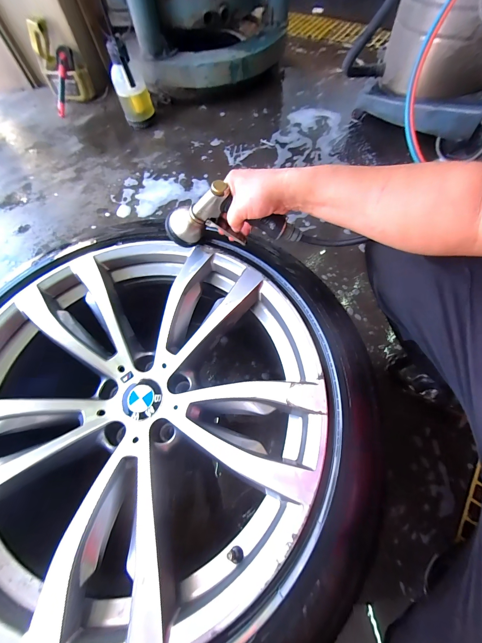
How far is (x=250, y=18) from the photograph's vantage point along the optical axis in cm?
141.0

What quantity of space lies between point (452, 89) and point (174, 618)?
1.621 m

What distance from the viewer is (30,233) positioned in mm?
973

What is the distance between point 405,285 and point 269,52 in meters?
1.555

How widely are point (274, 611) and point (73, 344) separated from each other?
0.427 m

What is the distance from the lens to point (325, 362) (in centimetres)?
37.9

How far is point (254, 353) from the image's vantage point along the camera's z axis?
0.707 metres

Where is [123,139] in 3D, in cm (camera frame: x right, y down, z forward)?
(-57.1, -88.1, 131.3)

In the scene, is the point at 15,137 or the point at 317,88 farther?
the point at 317,88

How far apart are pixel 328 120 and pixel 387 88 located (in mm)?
252

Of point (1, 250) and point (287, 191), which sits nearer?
point (287, 191)

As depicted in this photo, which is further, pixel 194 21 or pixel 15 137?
pixel 15 137

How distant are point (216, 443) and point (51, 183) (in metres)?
1.298

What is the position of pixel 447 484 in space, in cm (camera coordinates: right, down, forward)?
(43.1, 34.0, 56.3)

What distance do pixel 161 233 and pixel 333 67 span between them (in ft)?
5.903

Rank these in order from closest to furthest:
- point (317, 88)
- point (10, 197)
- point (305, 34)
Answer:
point (10, 197), point (317, 88), point (305, 34)

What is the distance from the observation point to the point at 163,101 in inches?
52.72

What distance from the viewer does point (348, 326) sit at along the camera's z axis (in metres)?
0.409

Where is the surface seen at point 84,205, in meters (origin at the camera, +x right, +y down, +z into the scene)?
(-0.590, -0.436, 1.021)

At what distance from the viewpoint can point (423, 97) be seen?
102.0cm

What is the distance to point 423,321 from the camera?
393mm

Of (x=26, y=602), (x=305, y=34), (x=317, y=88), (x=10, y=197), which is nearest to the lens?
(x=26, y=602)

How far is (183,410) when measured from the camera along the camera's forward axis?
40.1 cm
